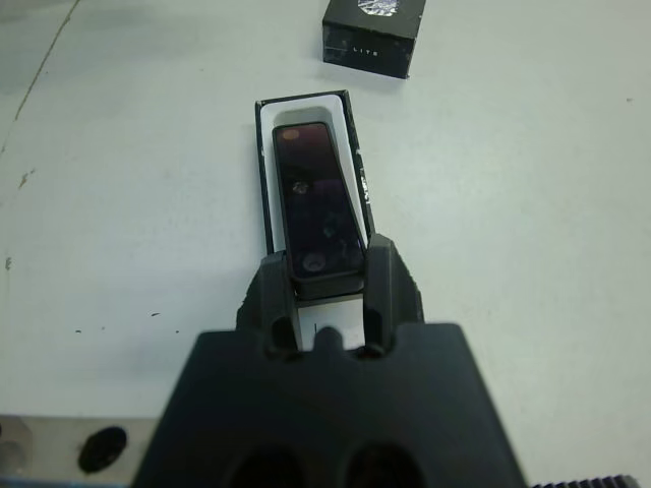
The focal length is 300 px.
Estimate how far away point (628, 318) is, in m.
0.14
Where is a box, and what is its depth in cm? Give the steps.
Location: (369, 35)
Endpoints: (322, 20), (415, 39)
Span in pixels = sqrt((415 - 322)^2 + (39 - 20)^2) = 95 px
Actual span: about 5.2 cm
Depth = focal length * actual span / span in pixels = 300 * 5.2 / 95 = 16.4 cm
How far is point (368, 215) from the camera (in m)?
0.14
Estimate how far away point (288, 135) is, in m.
0.15
